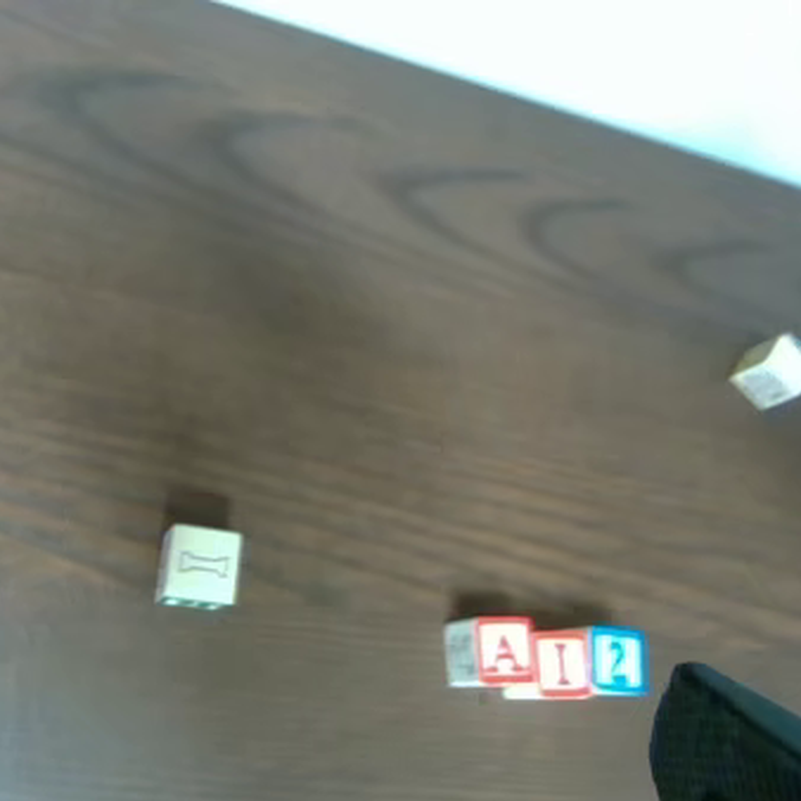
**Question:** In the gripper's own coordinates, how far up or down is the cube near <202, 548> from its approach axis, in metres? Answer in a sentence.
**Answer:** For the arm to point straight at the cube near <202, 548>, its up/down shift in gripper coordinates is 0.117 metres down.

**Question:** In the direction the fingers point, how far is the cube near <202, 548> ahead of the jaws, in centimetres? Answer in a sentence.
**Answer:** Along where the gripper points, the separation between its tips and the cube near <202, 548> is 19.9 centimetres.

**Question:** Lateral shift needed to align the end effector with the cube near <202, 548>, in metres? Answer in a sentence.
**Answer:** The sideways correction needed to align the end effector with the cube near <202, 548> is 0.039 metres to the left.

